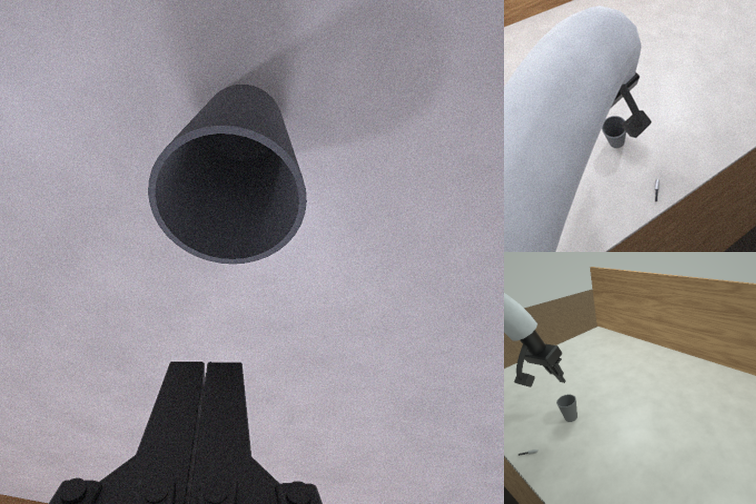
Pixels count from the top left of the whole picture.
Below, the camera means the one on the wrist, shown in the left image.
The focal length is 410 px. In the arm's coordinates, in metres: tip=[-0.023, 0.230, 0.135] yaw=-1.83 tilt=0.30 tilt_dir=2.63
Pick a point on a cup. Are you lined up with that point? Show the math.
Cup: pixel (230, 180)
Where the gripper would land: (246, 146)
Gap right in the picture ~ -0.007 m
Gap up in the picture ~ -0.011 m
Picture right, in the arm's axes = (cos(yaw), sin(yaw)) = (cos(-1.83), sin(-1.83)) = (-0.256, -0.967)
Picture up, in the arm's axes = (-sin(yaw), cos(yaw)) = (0.967, -0.256)
Move = gap right * picture right + gap up * picture up = -0.007 * (-0.256, -0.967) + (-0.011) * (0.967, -0.256) = (-0.009, 0.010) m
New position = tip + move = (-0.023, 0.230) + (-0.009, 0.010) = (-0.032, 0.240) m
Length of the move = sqrt((-0.009)**2 + 0.010**2) = 0.013 m
Lined up (within 0.02 m)? 0.013 < 0.02, so yes
